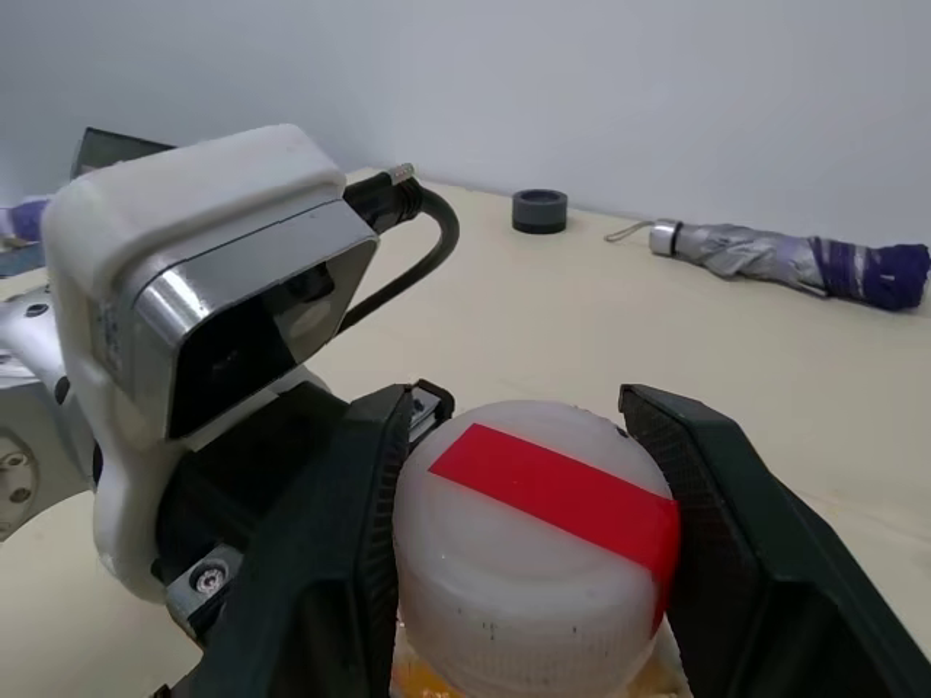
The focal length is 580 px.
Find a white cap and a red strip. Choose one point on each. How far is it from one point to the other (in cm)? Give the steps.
White cap: at (518, 610), depth ≈ 6.8 cm
Red strip: at (632, 522), depth ≈ 7.4 cm
Gap across the image ≈ 1.8 cm
Depth gap = 7.4 - 6.8 = 0.6 cm
Straight-line distance = sqrt(gap across the image^2 + depth gap^2) = sqrt(1.8^2 + 0.6^2) = 1.9 cm
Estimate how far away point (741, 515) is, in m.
0.065
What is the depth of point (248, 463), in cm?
12.7
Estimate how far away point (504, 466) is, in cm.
8.3
